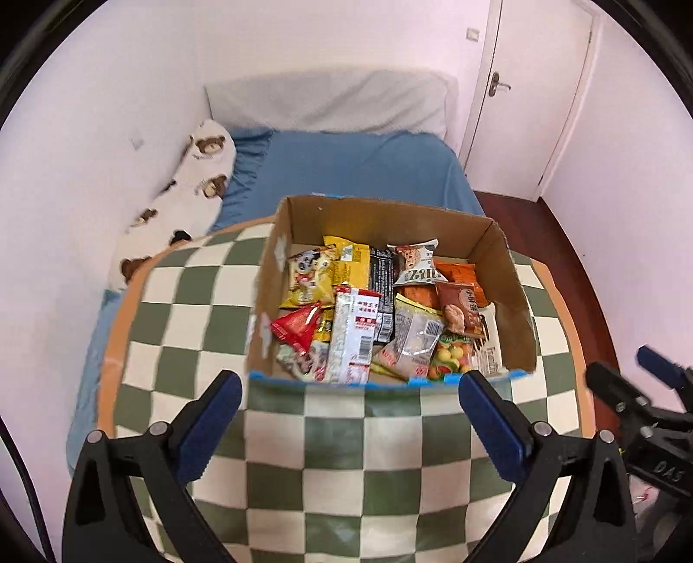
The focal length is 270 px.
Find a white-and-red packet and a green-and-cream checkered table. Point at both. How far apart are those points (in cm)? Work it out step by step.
White-and-red packet: pixel (355, 336), depth: about 33.3 cm
Green-and-cream checkered table: pixel (342, 455), depth: about 29.3 cm
Difference in the image plane: about 15.2 cm
Depth difference = 33.3 - 29.3 = 4.0 cm
Distance = sqrt(difference in the image plane^2 + depth difference^2) = sqrt(15.2^2 + 4.0^2) = 15.7 cm
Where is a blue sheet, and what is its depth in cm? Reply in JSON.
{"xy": [355, 169], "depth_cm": 115.2}
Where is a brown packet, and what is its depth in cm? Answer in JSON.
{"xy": [459, 310], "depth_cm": 32.9}
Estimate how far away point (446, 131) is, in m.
1.393
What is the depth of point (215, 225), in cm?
96.6
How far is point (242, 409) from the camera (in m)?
0.302
